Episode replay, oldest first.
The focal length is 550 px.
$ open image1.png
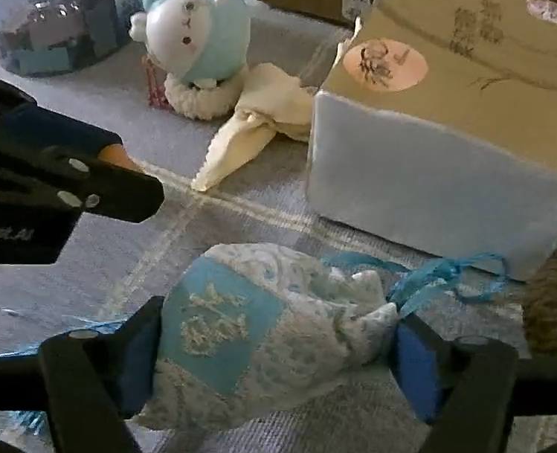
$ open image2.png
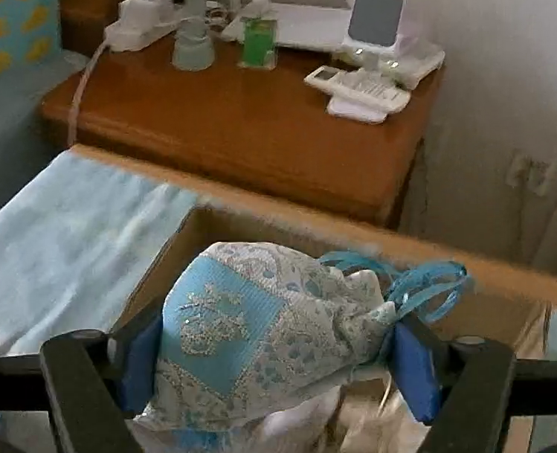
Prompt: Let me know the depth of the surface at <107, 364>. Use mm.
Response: 94 mm.

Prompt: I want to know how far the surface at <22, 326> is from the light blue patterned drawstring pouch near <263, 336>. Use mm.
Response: 300 mm.

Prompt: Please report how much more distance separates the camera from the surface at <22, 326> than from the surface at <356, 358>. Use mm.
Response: 234 mm.

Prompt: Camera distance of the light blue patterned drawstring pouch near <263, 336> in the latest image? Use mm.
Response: 119 mm.

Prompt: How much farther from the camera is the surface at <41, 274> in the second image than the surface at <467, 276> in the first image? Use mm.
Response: 193 mm.

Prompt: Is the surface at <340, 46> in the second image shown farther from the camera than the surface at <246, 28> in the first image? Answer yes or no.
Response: Yes.

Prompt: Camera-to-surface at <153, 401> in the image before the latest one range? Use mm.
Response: 118 mm.

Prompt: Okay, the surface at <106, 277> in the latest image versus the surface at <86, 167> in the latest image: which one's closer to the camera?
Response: The surface at <106, 277> in the latest image.

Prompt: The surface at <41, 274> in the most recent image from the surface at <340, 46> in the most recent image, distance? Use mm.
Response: 543 mm.

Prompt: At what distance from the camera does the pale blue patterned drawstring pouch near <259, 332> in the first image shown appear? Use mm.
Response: 121 mm.

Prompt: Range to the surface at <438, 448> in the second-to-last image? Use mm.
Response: 63 mm.

